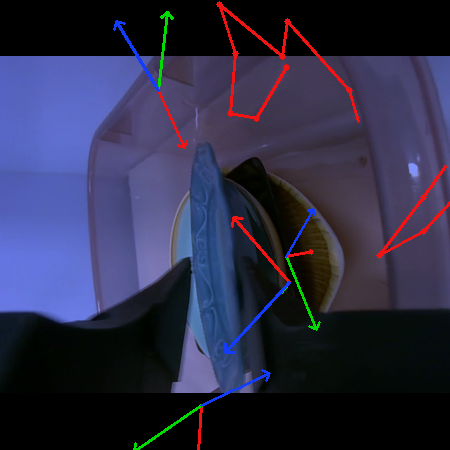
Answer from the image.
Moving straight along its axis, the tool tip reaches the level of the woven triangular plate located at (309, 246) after 4.1 cm.
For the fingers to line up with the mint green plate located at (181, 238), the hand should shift 5.0 cm left.
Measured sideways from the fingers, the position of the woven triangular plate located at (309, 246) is 6.8 cm right.
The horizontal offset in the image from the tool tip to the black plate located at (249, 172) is 2.7 cm right.
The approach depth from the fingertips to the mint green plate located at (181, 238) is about 13.0 cm.
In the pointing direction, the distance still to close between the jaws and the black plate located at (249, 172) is 12.0 cm.
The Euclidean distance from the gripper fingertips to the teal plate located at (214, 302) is 2.2 cm.
